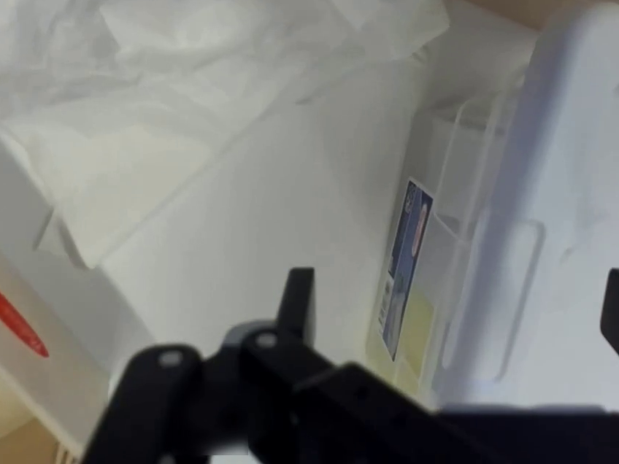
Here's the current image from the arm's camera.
Give the depth of the spot at pixel (x=600, y=16) relative to the camera.
Answer:
15.8 centimetres
Find the real distance, not the image one, between the spot at pixel (x=99, y=149) and the spot at pixel (x=488, y=394).
Answer:
18.6 centimetres
Please compare the spot at pixel (x=239, y=319) and the spot at pixel (x=525, y=82) and say which is nearer to the camera.
Answer:
The spot at pixel (x=525, y=82)
For my depth test, please say which of the spot at pixel (x=613, y=214) and the spot at pixel (x=253, y=50) is the farther object.
Answer:
The spot at pixel (x=253, y=50)
Say how far the spot at pixel (x=525, y=82) is from the spot at pixel (x=253, y=50).
Answer:
10.7 centimetres
